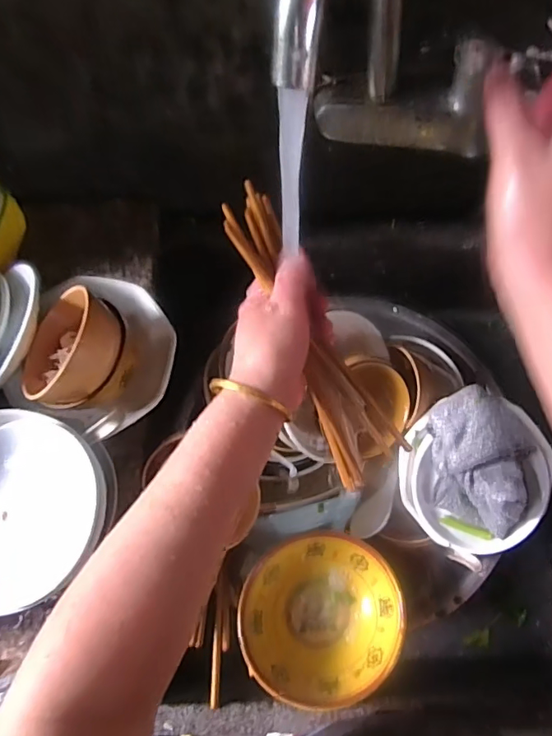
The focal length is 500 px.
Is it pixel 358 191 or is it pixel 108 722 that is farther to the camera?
pixel 358 191

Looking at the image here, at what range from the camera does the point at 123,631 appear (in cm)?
25.7

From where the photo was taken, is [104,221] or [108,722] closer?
[108,722]

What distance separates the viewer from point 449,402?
53.4cm

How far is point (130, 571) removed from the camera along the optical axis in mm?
270

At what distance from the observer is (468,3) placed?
1.450 ft

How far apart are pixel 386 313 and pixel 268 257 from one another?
0.34 m

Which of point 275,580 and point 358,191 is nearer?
point 275,580

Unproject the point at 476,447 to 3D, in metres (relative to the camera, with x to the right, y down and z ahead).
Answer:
(0.217, 0.087, 0.503)

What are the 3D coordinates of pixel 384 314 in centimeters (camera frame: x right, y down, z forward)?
(14.9, -6.7, 65.9)

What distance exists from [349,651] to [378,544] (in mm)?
127

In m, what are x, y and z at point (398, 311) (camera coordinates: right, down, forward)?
(0.169, -0.071, 0.664)

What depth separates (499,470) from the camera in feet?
1.64

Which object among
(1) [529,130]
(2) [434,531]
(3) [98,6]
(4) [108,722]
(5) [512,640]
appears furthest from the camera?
(5) [512,640]

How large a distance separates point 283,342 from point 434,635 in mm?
527

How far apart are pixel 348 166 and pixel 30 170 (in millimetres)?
356

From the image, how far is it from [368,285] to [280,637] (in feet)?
1.46

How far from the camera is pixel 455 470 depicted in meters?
0.52

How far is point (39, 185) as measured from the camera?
63.8cm

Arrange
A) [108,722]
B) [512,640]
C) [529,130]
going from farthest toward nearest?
[512,640] → [529,130] → [108,722]

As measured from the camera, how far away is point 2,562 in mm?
456

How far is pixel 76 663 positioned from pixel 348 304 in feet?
1.68

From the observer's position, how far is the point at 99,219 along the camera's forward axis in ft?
2.14
